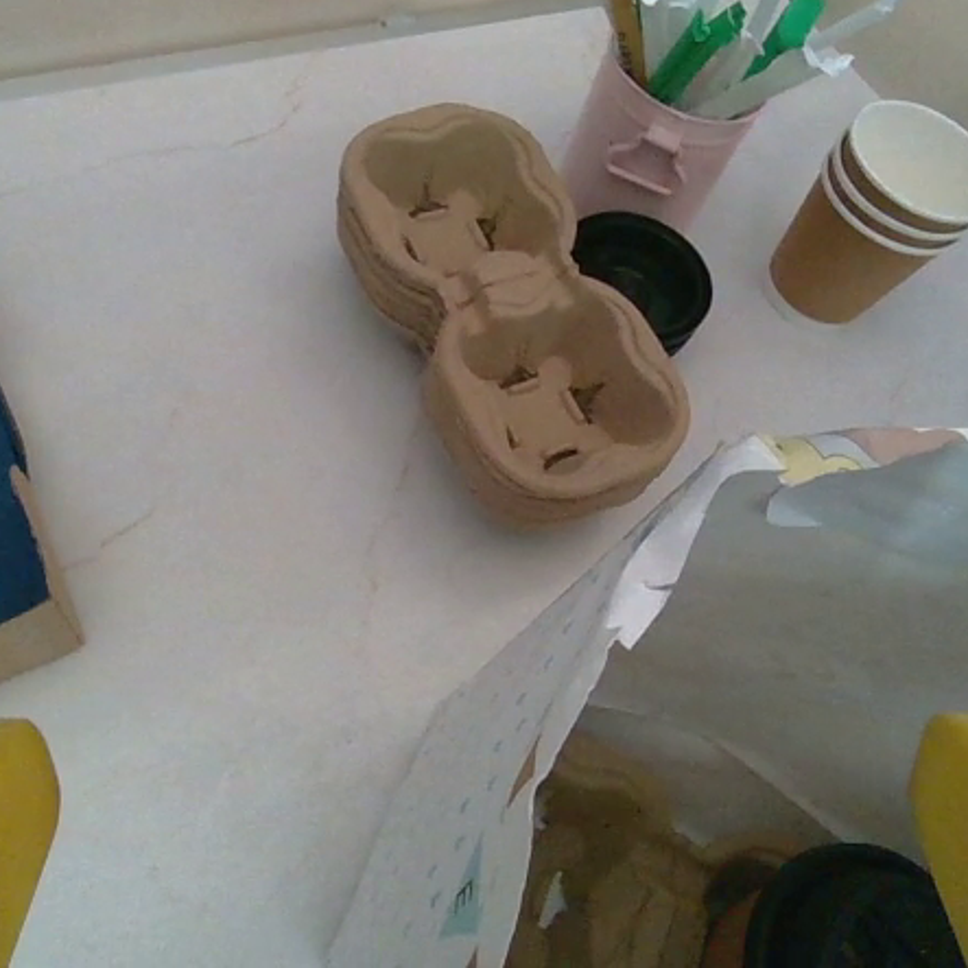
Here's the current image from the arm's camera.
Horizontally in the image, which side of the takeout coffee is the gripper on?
left

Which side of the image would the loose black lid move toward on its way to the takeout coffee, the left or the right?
right

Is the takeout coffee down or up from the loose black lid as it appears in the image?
down

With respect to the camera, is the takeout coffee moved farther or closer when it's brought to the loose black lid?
farther

